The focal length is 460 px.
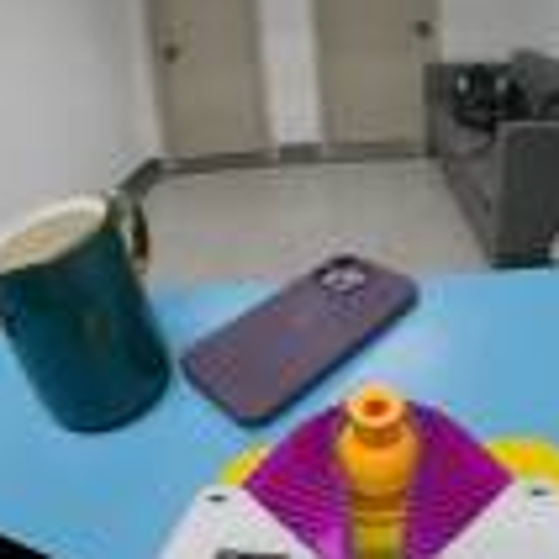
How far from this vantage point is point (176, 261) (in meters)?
2.25

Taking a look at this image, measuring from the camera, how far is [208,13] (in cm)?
295.2

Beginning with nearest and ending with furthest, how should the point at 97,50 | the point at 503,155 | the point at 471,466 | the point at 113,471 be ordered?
the point at 471,466 < the point at 113,471 < the point at 503,155 < the point at 97,50

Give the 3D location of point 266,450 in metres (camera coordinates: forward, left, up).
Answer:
(0.198, 0.008, -0.077)

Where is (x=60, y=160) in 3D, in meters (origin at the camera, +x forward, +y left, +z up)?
(2.334, 1.263, 0.619)

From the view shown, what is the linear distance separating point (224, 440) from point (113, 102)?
316.5 cm

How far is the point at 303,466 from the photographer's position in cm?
11.5

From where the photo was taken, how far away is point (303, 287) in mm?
333

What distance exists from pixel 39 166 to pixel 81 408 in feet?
7.60

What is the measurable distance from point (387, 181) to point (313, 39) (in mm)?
1149

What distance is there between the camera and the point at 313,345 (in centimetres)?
28.3

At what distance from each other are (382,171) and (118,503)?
9.639ft

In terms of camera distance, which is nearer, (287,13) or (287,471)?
(287,471)

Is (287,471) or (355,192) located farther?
(355,192)

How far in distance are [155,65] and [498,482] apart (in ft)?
11.63

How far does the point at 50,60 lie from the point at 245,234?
4.936 ft

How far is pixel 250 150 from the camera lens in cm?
346.5

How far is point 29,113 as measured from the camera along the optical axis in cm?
201.0

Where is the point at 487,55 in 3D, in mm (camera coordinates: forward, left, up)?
(2749, -1435, 1585)

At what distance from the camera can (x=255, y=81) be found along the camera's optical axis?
3.19 meters

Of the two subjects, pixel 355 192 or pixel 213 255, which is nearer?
pixel 213 255

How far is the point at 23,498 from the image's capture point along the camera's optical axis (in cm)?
21.1

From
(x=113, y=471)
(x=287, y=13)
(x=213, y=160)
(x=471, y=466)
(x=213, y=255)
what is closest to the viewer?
(x=471, y=466)
